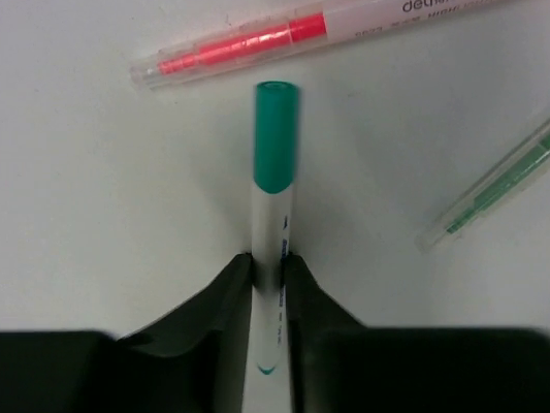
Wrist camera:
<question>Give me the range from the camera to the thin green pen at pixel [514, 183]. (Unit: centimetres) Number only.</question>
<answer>12.2</answer>
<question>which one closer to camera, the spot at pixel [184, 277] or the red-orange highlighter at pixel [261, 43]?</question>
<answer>red-orange highlighter at pixel [261, 43]</answer>
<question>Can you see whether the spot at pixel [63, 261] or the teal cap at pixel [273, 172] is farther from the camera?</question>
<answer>spot at pixel [63, 261]</answer>
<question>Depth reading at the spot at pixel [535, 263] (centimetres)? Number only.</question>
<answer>13.9</answer>
